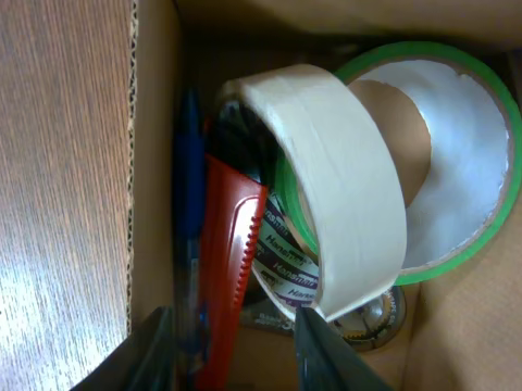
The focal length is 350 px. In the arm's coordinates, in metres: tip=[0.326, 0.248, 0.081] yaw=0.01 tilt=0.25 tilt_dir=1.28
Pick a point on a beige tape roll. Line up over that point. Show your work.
Beige tape roll: at (315, 115)
Spot straight below the gripper: (223, 227)
Offset right in the image ≈ 0.025 m
Offset up in the image ≈ 0.055 m
Image right, in the arm's axes = (cos(yaw), sin(yaw)) = (cos(0.01), sin(0.01)) = (1.000, 0.010)
Image up, in the arm's axes = (-sin(yaw), cos(yaw)) = (-0.010, 1.000)
Move = offset right * image right + offset up * image up = 0.025 * (1.000, 0.010) + 0.055 * (-0.010, 1.000) = (0.024, 0.055) m
Target = tip + move = (0.326, 0.248) + (0.024, 0.055) = (0.350, 0.303) m
Distance to move = sqrt(0.024^2 + 0.055^2) = 0.060 m
Lined up already (within 0.02 m)? 0.060 >= 0.02, so no
